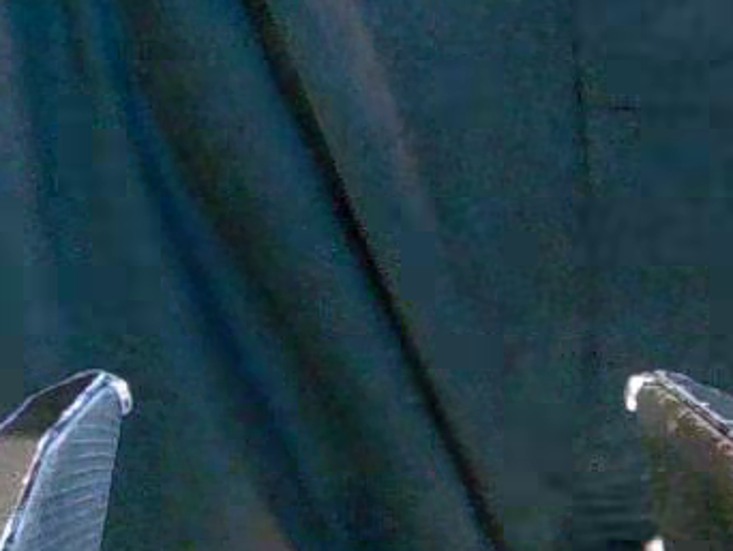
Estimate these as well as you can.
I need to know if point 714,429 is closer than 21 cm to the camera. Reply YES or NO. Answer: YES
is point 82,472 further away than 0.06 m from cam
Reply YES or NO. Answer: YES
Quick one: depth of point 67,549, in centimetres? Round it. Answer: The depth is 8 cm.
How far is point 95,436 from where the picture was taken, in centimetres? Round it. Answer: Approximately 9 cm.
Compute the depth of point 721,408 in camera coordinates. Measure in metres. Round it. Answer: It's roughly 0.10 m from the lens.
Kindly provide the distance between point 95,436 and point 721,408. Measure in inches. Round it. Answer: 3 in or so.
